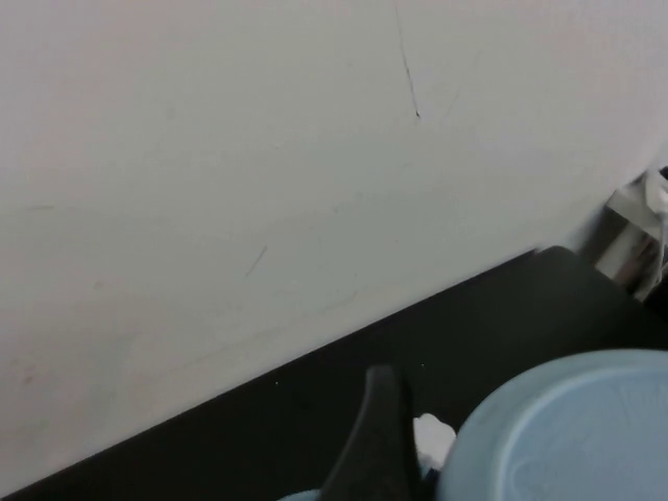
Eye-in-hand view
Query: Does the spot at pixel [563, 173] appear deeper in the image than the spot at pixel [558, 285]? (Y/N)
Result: N.
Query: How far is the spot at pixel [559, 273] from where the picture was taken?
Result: 93.2 cm.
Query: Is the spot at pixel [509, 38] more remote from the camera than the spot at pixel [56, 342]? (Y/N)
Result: Y.
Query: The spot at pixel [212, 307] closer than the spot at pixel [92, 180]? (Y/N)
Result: N.
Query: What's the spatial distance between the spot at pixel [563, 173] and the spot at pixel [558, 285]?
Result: 22.3 cm.
